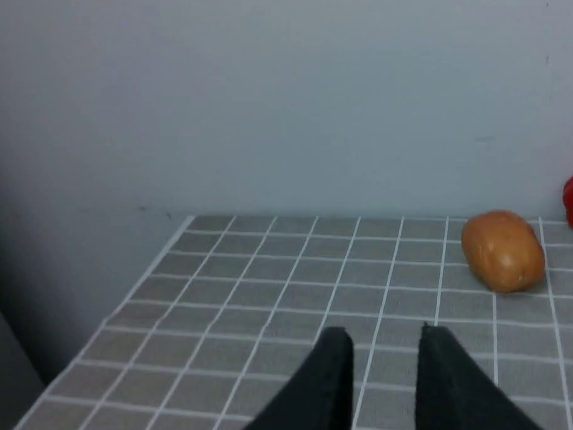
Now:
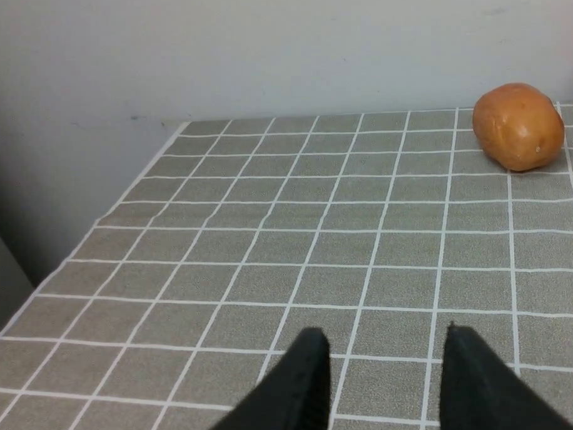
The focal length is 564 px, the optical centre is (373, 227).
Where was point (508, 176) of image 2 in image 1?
[493, 295]
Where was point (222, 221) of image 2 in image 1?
[224, 327]
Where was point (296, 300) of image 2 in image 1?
hidden
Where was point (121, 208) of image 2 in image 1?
[127, 308]
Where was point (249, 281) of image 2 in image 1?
[249, 394]
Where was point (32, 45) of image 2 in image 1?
[52, 138]
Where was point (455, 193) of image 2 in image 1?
[444, 310]
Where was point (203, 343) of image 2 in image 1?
out of view
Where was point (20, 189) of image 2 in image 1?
[23, 264]
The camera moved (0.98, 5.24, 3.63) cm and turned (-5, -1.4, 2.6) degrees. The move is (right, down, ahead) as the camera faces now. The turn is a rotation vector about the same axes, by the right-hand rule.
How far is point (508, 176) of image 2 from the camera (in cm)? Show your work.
Match in image 1: (493, 295)
Lens distortion: small
Corrected for the turn = (493, 295) rotated by (5, 1.4, -2.6) degrees = (509, 240)
Disparity in y = 240 − 176 = 64 px
Pixels from centre = 240 − 227 = 13 px
Depth = (focal length × move down − pixels from centre × move ahead) / disparity = (564 × 5.24 − 13 × 3.63) / 64 = (2955.36 − 47.19) / 64 = 2908.17 / 64 = 45.4 cm
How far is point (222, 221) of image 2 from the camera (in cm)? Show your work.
Match in image 1: (224, 327)
Lens distortion: small
Corrected for the turn = (224, 327) rotated by (5, 1.4, -2.6) degrees = (244, 283)
Disparity in y = 283 − 221 = 62 px
Pixels from centre = 283 − 227 = 56 px
Depth = (focal length × move down − pixels from centre × move ahead) / disparity = (564 × 5.24 − 56 × 3.63) / 62 = (2955.36 − 203.28) / 62 = 2752.08 / 62 = 44.4 cm
